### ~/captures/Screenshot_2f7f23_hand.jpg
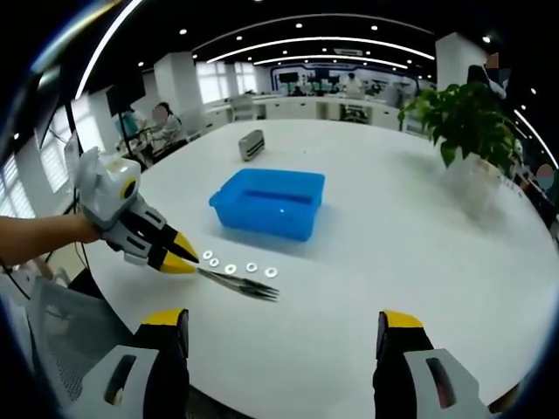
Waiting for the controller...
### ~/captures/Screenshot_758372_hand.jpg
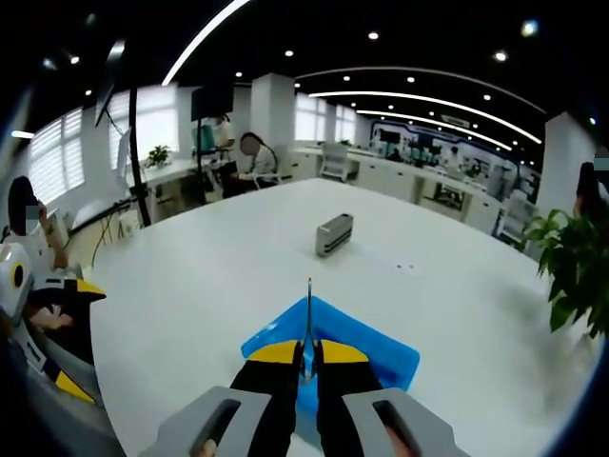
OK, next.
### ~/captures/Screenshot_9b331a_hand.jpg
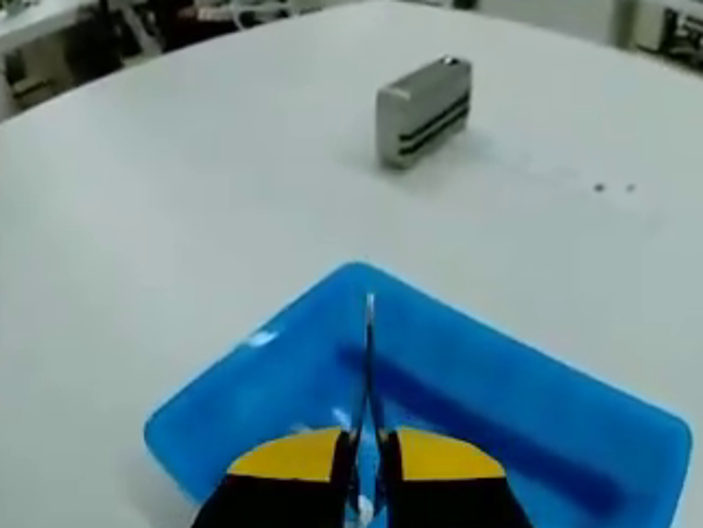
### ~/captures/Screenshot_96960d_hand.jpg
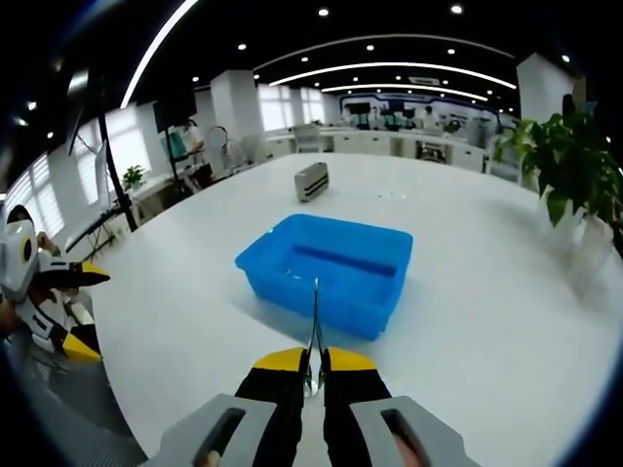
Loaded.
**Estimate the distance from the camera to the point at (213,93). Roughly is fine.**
126 inches, roughly.

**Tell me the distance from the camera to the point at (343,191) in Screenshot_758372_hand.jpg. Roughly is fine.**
The camera is 36 inches from the point at (343,191) in Screenshot_758372_hand.jpg.

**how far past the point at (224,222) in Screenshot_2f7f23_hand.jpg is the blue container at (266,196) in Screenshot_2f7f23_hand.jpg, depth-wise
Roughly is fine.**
Around 2 inches, I think.

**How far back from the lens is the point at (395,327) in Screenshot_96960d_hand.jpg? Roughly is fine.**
The depth is 7 inches.

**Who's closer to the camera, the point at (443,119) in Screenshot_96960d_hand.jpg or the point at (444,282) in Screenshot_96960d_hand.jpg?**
The nearer one is the point at (444,282) in Screenshot_96960d_hand.jpg.

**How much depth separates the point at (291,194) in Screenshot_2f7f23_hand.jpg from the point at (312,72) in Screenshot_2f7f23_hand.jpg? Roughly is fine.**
Roughly 150 inches.

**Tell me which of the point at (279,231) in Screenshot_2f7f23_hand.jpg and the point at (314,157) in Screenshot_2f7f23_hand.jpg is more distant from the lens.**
The point at (314,157) in Screenshot_2f7f23_hand.jpg, it's more distant.

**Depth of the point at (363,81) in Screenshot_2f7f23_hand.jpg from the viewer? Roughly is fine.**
Approximately 147 inches.

